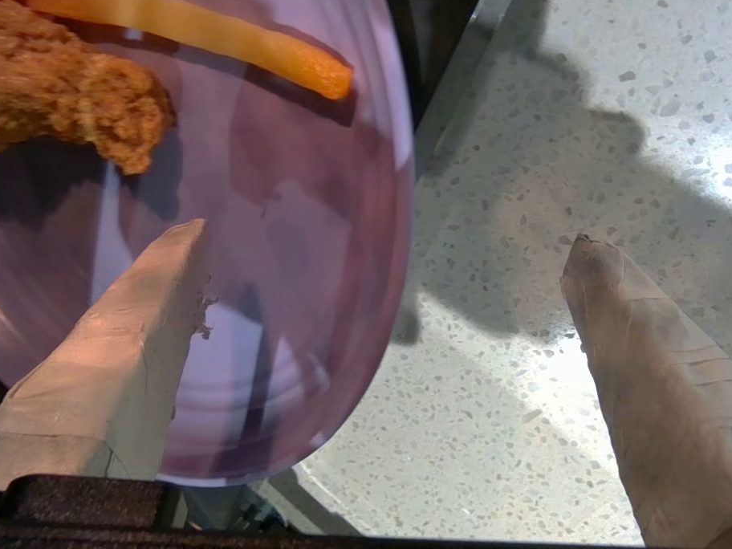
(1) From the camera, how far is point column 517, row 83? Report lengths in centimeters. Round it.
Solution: 16 cm
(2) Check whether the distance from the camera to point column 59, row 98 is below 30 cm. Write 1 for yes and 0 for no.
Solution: 1
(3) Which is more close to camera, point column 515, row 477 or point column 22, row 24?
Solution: point column 22, row 24
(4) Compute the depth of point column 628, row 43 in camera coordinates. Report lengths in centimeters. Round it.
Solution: 15 cm
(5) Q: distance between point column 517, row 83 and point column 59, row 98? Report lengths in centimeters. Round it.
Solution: 13 cm
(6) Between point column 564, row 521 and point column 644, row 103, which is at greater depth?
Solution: point column 564, row 521
